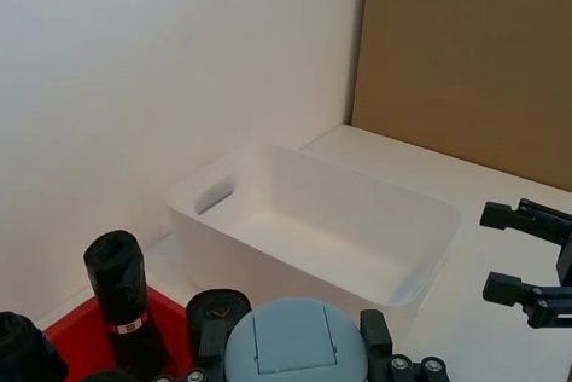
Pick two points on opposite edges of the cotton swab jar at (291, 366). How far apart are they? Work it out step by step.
Actual span: about 4.9 cm
Edges: (226, 373), (365, 359)
Apparent span = sqrt((365 - 226)^2 + (373 - 359)^2) = 140 px
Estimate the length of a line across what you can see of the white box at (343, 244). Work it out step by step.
Actual span: about 32.0 cm
Edges: (171, 199), (437, 269)
Apparent span = sqrt((437 - 171)^2 + (269 - 199)^2) = 275 px
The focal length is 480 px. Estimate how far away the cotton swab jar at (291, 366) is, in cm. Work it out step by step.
Depth = focal length * actual span / apparent span = 480 * 4.9 / 140 = 16.8 cm
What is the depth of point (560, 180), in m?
0.78
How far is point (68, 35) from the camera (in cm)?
45.1
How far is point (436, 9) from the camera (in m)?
0.79
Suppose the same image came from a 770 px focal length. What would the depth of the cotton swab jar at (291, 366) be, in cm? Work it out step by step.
Depth = focal length * actual span / apparent span = 770 * 4.9 / 140 = 27.0 cm
